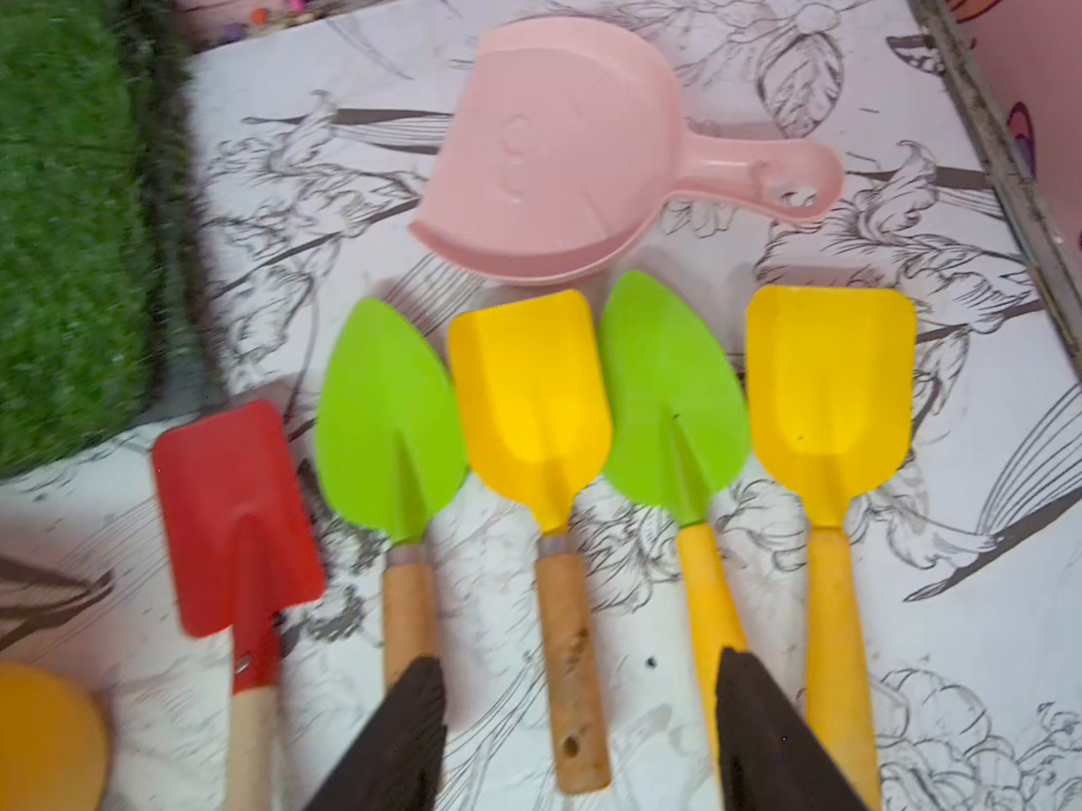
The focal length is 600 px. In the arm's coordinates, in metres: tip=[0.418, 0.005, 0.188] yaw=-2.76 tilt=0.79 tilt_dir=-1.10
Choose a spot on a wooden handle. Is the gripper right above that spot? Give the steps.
Wooden handle: at (571, 657)
Spot straight below the gripper: (617, 612)
Error right in the picture ≈ -0.018 m
Error up in the picture ≈ -0.014 m
Picture right, in the arm's axes = (cos(yaw), sin(yaw)) = (cos(-2.76), sin(-2.76)) = (-0.928, -0.372)
Picture up, in the arm's axes = (-sin(yaw), cos(yaw)) = (0.372, -0.928)
Move = error right × picture right + error up × picture up = -0.018 × (-0.928, -0.372) + (-0.014) × (0.372, -0.928) = (0.011, 0.020) m
Goal = tip + move = (0.418, 0.005) + (0.011, 0.020) = (0.429, 0.025) m
Length of the move = √(0.011² + 0.020²) = 0.023 m
Lined up (within 0.02 m)? 0.023 ≥ 0.02, so no
